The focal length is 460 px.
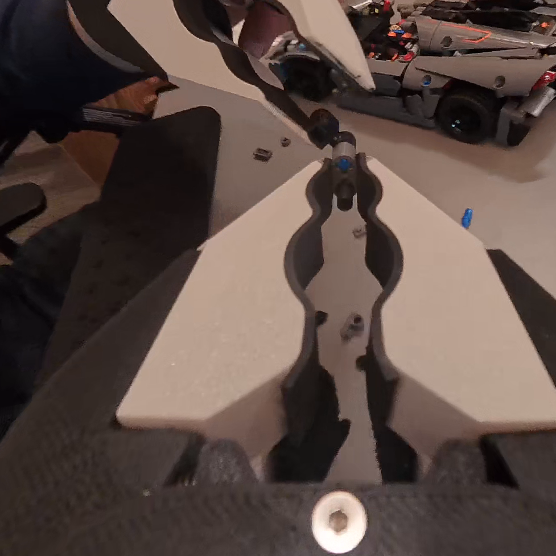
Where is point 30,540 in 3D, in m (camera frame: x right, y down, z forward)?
(-0.026, 0.028, 0.061)

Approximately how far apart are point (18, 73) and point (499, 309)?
42.4 centimetres

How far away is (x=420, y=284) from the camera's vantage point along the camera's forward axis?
84 millimetres

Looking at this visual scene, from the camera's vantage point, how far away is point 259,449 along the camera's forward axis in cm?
7.9

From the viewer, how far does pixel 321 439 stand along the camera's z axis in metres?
0.256

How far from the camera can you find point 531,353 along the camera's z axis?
7.1 cm

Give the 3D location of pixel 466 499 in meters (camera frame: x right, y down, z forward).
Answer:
(0.022, 0.024, 0.053)

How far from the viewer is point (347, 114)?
0.394 meters

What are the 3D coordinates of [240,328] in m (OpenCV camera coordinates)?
(-0.005, 0.007, 0.081)

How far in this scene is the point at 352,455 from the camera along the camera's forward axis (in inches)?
9.71

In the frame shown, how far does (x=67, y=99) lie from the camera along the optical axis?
401mm

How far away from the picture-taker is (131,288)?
0.333 meters

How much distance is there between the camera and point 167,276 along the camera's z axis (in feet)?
0.302
